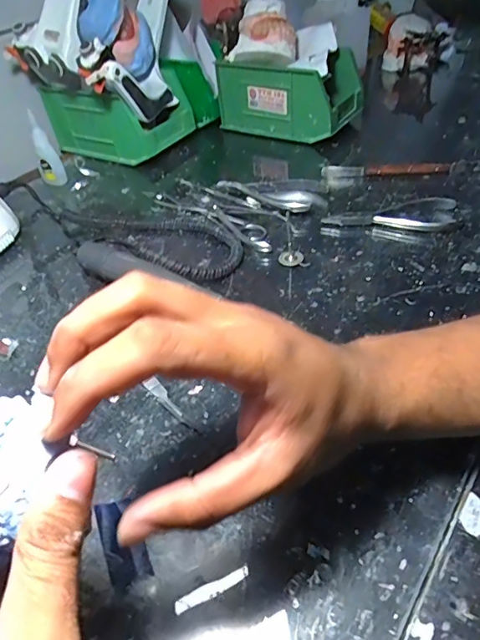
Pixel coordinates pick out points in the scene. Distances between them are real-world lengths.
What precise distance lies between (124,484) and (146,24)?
54.6 cm

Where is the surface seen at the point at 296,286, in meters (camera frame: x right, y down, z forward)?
(0.047, -0.028, 0.392)

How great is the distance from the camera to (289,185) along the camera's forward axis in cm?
50.8

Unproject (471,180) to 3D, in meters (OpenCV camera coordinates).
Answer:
(0.246, -0.148, 0.498)

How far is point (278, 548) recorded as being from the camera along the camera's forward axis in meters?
0.242

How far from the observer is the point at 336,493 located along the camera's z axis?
260mm

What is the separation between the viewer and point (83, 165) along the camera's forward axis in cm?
58.0

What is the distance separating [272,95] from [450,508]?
0.516 m

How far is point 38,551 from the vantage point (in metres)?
0.141

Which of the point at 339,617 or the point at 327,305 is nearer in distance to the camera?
the point at 339,617

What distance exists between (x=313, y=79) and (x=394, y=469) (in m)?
0.455

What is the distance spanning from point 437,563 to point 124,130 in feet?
1.759

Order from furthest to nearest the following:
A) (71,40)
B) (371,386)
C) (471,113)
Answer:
(471,113)
(71,40)
(371,386)

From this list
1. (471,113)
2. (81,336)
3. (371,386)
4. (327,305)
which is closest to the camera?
(81,336)

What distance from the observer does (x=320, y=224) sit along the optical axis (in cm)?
46.1

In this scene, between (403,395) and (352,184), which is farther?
(352,184)

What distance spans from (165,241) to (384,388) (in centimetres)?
30.2

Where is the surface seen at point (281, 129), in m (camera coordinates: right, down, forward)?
(0.053, -0.247, 0.604)

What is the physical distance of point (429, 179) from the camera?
49.6cm

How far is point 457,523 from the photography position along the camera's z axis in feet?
0.798

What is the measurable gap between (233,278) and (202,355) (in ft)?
0.828

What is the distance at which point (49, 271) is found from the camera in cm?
43.9

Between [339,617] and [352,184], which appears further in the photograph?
[352,184]
